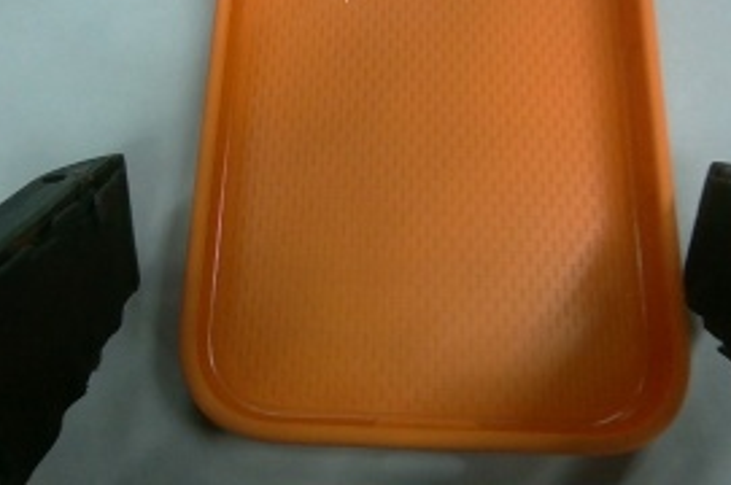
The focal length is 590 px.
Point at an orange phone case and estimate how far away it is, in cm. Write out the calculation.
Position in the image: (432, 289)
Edges: (200, 145), (664, 145)
Size in pixels = 664 - 200 = 464 px
Physical size ≈ 7.9 cm
Distance from the camera = focal length × physical size / size in pixels = 590 × 7.9 / 464 = 10.0 cm
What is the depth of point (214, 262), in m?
0.10
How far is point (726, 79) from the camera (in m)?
0.11
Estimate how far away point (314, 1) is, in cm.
11.1
